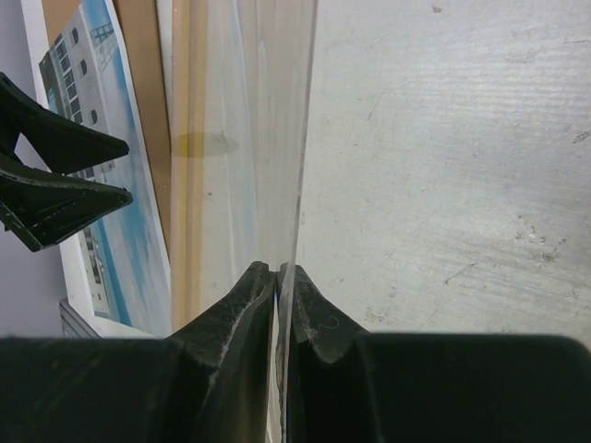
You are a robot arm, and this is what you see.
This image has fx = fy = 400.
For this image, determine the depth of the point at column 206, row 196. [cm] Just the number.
35.5

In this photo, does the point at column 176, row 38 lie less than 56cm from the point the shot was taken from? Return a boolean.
true

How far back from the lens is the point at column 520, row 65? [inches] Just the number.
6.8

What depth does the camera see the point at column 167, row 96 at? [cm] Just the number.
36.8

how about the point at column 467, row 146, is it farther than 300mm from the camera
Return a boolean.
false

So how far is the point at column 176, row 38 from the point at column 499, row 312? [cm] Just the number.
29.2

